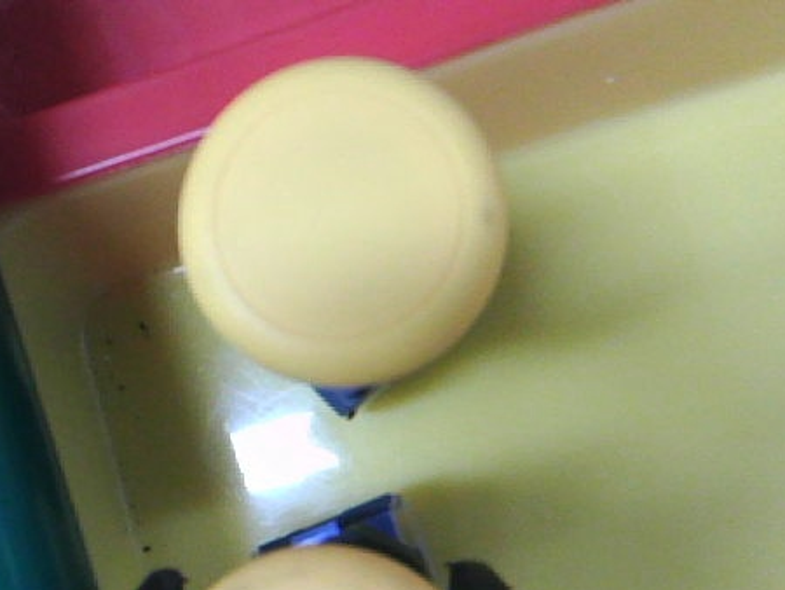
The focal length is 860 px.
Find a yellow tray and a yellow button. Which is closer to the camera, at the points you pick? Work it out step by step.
Yellow tray: pixel (648, 437), depth ≈ 17.0 cm
Yellow button: pixel (342, 219), depth ≈ 9.9 cm
Comparison: 9.9 < 17.0
Closer: yellow button
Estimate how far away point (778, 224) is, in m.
0.170
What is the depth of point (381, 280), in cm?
9.9
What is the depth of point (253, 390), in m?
0.178
